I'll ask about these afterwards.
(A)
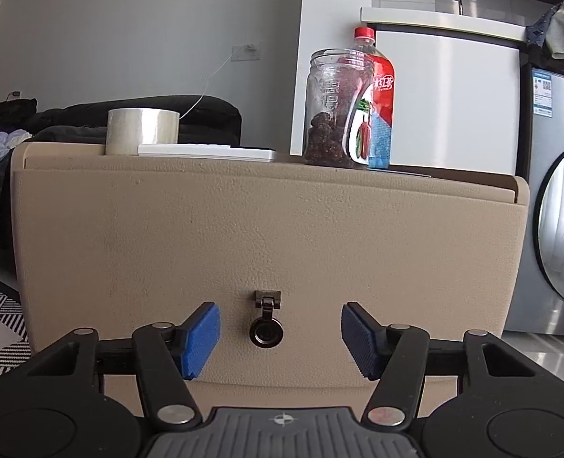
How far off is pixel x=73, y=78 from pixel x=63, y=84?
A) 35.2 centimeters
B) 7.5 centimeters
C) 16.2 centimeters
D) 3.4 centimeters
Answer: C
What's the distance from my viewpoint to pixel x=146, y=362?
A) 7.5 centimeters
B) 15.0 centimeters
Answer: A
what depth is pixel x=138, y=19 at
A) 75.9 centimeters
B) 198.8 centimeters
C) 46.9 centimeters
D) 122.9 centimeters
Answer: B
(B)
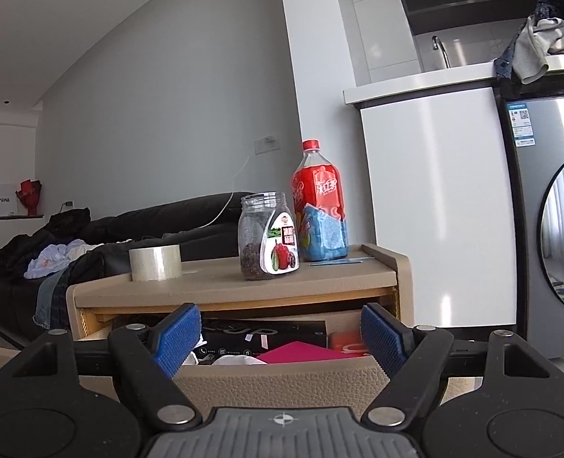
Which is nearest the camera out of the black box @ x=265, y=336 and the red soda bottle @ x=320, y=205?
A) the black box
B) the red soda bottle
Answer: A
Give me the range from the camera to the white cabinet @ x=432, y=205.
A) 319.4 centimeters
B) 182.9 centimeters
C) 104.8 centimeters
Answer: C
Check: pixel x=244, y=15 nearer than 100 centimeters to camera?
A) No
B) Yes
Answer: A
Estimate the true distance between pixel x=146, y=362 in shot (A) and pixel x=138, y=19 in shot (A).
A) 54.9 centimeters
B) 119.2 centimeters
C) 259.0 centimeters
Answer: C
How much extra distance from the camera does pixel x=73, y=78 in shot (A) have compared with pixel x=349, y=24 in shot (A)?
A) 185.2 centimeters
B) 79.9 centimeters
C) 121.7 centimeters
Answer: C
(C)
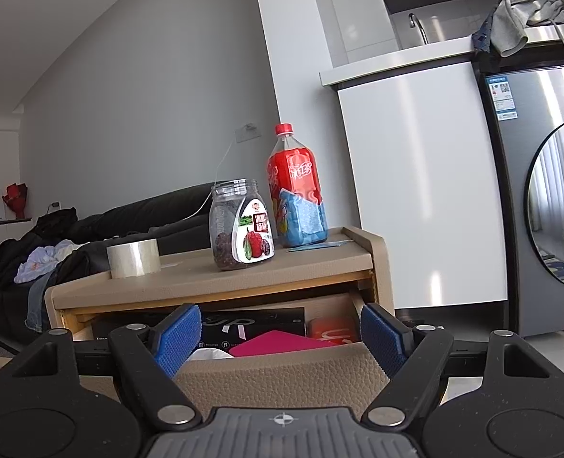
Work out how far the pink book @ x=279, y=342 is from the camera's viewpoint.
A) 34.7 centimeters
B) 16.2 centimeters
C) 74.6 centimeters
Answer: A
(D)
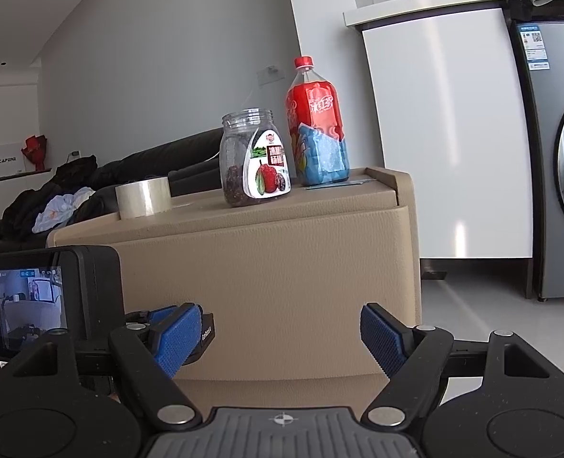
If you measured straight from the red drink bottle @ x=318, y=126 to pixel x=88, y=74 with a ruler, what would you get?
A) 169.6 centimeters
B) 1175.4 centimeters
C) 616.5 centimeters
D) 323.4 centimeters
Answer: D
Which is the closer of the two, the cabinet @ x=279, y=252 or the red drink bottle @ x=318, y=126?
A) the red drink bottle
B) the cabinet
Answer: B
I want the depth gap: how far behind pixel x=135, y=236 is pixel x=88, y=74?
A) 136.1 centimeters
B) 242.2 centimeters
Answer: B
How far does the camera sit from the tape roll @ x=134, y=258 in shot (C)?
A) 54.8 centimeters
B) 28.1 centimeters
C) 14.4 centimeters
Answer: A
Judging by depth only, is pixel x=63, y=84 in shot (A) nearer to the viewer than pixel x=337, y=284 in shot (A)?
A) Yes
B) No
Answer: B
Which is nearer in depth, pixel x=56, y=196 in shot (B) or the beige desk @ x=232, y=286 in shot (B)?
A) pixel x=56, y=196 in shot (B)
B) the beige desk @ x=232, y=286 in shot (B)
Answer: B
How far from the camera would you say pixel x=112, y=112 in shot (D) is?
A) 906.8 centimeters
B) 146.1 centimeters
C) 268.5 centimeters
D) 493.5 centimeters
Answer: C
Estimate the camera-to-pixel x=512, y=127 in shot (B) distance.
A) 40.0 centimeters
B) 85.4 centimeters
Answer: B
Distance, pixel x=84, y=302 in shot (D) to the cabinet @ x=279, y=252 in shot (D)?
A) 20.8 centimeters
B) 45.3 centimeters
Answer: A
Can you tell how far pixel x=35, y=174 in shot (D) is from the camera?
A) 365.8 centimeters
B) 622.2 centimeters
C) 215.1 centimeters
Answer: A
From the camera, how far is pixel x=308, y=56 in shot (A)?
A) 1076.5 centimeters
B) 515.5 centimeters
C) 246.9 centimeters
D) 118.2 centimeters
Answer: D
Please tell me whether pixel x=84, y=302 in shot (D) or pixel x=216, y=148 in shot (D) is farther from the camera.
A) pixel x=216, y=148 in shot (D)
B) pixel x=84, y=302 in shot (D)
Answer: A
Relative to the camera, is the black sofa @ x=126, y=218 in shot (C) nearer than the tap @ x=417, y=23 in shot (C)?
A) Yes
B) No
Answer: B
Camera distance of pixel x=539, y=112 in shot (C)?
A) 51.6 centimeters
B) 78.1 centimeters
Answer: B
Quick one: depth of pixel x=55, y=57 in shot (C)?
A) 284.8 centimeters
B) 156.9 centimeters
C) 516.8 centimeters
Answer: A
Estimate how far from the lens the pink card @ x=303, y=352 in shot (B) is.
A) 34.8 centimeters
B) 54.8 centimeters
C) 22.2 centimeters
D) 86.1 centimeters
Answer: A
